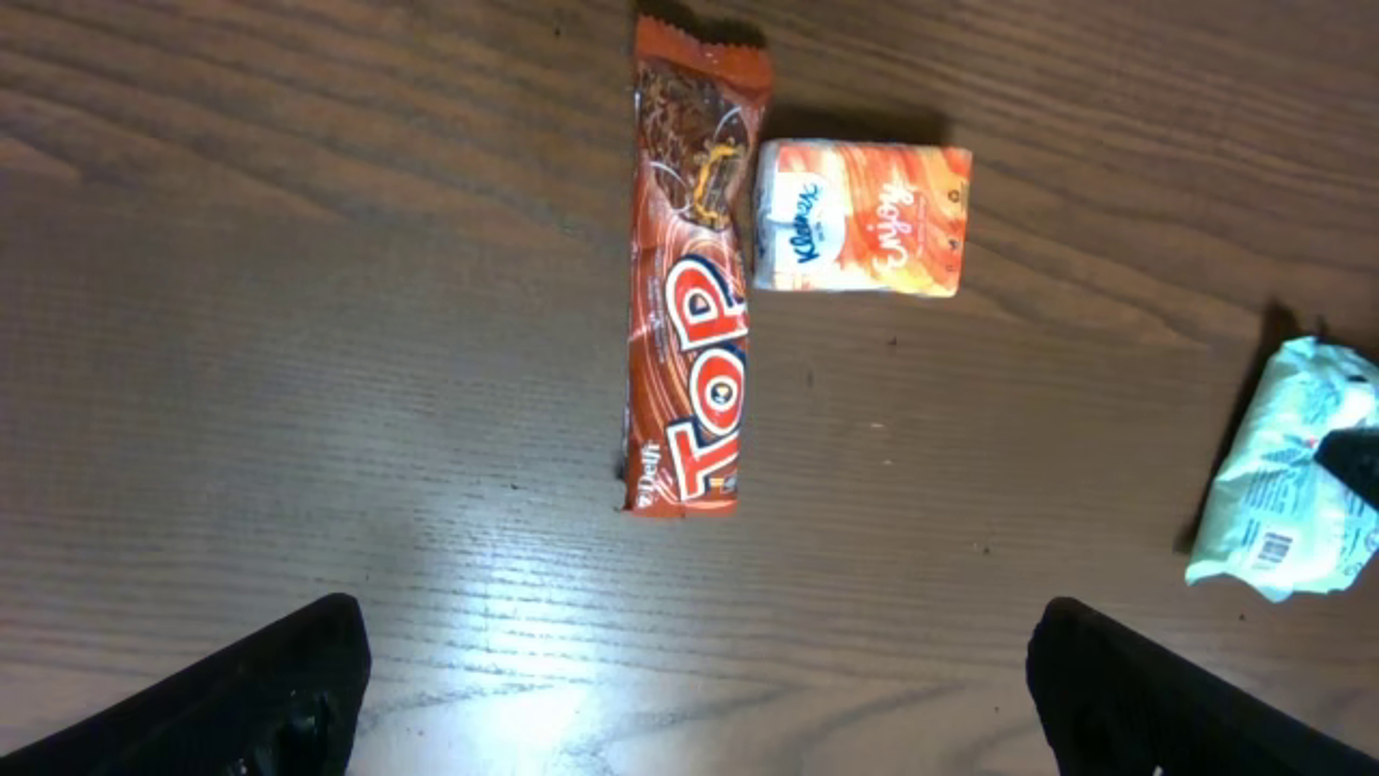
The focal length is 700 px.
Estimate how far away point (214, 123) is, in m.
0.23
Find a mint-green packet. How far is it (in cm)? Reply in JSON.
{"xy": [1289, 527], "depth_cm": 32.8}
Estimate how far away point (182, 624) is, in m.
0.26
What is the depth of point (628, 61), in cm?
24.4
